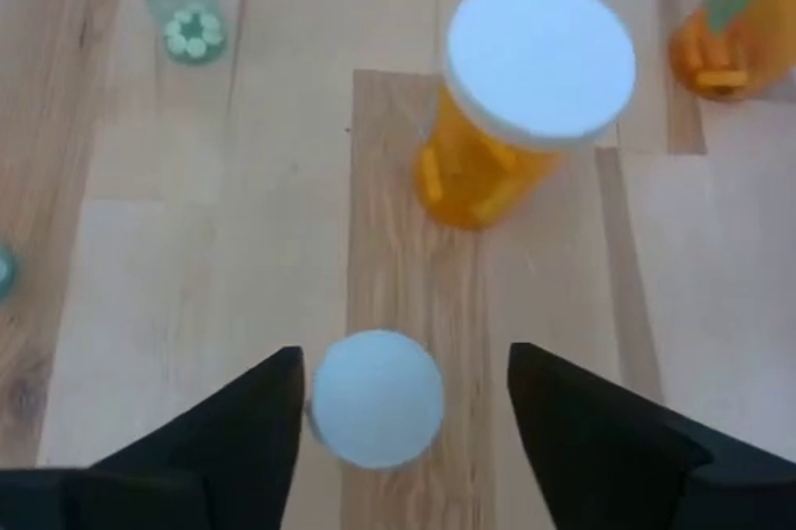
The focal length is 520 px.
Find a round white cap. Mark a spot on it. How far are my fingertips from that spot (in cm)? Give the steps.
Where the fingertips would meet: pixel (403, 368), depth ≈ 11.0 cm
Round white cap: pixel (377, 396), depth ≈ 9.7 cm
Ahead = object depth - fingertip depth = 9.7 - 11.0 = -1.3 cm
Right of the fingertips ≈ -0.6 cm
Down from the fingertips ≈ 0.3 cm
Total distance = √(ahead² + right² + down²) = √((-1.3)² + (-0.6)² + 0.3²) = 1.5 cm
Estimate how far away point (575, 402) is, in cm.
7.8
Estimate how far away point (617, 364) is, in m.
0.17
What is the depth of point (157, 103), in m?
0.18
